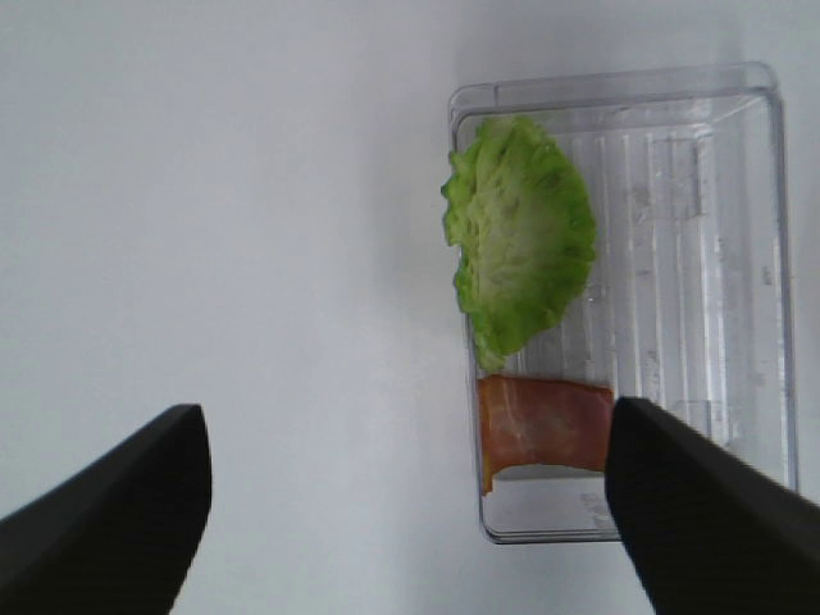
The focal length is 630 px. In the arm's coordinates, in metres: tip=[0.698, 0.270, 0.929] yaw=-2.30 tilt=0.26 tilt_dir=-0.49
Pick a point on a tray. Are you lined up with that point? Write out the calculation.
Tray: pixel (743, 255)
Going straight down, the gripper lands at: (425, 297)
Offset right in the image ~ 0.154 m
Offset up in the image ~ 0.025 m
Image right, in the arm's axes = (cos(yaw), sin(yaw)) = (cos(-2.30), sin(-2.30)) = (-0.666, -0.746)
Image up, in the arm's axes = (-sin(yaw), cos(yaw)) = (0.746, -0.666)
Move = offset right * image right + offset up * image up = 0.154 * (-0.666, -0.746) + 0.025 * (0.746, -0.666) = (-0.084, -0.132) m
New position = tip + move = (0.698, 0.270) + (-0.084, -0.132) = (0.614, 0.138) m
Length of the move = sqrt((-0.084)**2 + (-0.132)**2) = 0.156 m
Lined up (within 0.02 m)? 0.156 >= 0.02, so no
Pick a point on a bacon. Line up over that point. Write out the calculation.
Bacon: pixel (543, 422)
Going straight down, the gripper lands at: (425, 297)
Offset right in the image ~ 0.060 m
Offset up in the image ~ -0.059 m
Image right, in the arm's axes = (cos(yaw), sin(yaw)) = (cos(-2.30), sin(-2.30)) = (-0.666, -0.746)
Image up, in the arm's axes = (-sin(yaw), cos(yaw)) = (0.746, -0.666)
Move = offset right * image right + offset up * image up = 0.060 * (-0.666, -0.746) + (-0.059) * (0.746, -0.666) = (-0.084, -0.005) m
New position = tip + move = (0.698, 0.270) + (-0.084, -0.005) = (0.614, 0.265) m
Length of the move = sqrt((-0.084)**2 + (-0.005)**2) = 0.084 m
Lined up before moving (within 0.02 m)? 0.084 >= 0.02, so no
